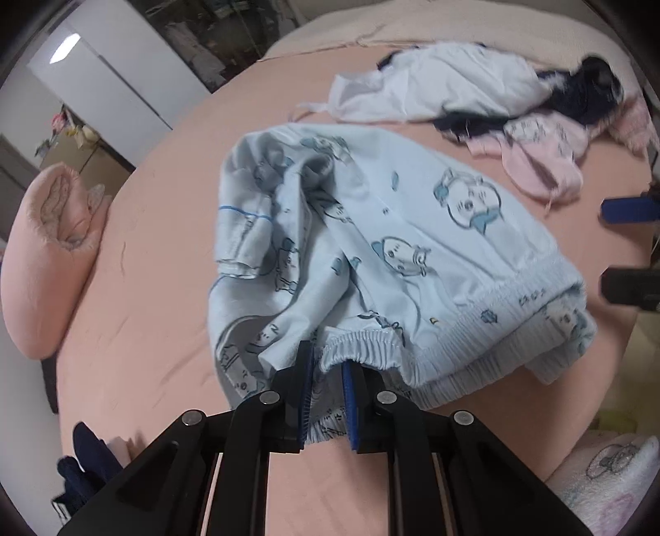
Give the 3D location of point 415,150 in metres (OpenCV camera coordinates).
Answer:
(0.052, -0.077, 0.130)

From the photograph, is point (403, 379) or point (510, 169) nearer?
point (403, 379)

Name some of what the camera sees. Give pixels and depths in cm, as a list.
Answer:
- light blue pyjama trousers [392,248]: 14.4 cm
- elastic waistband [363,342]: 11.2 cm

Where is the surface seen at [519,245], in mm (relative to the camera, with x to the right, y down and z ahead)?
(98, -18, 101)

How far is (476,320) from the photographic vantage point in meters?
0.10

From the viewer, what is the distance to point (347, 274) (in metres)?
0.16

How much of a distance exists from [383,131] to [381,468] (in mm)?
212

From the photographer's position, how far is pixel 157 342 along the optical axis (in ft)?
0.83

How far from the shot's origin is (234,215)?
0.16 metres

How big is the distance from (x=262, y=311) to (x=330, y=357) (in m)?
0.06

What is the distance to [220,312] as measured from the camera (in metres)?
0.14

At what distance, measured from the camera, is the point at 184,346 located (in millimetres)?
230

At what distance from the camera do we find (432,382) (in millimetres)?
116

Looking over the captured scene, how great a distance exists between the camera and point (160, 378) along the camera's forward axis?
0.748 ft

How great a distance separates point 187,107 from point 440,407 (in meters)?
2.11

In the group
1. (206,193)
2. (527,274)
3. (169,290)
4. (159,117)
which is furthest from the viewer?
(159,117)

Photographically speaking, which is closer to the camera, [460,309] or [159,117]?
[460,309]

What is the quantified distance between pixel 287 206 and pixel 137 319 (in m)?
0.30
